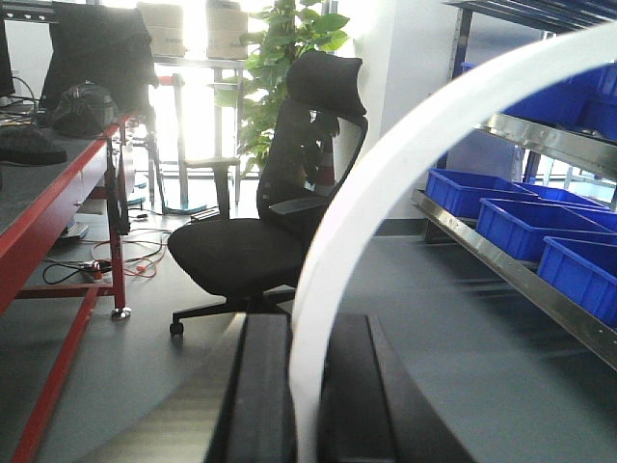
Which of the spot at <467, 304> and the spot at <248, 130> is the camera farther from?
The spot at <248, 130>.
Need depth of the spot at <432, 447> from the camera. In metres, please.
0.07 m.
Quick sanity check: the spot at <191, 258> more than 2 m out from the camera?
No.
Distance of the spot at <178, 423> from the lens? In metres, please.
0.07 m.
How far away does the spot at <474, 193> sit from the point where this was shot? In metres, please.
2.23 m.
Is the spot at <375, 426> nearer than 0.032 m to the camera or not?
No.
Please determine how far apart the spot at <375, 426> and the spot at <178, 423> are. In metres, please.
0.03 m.
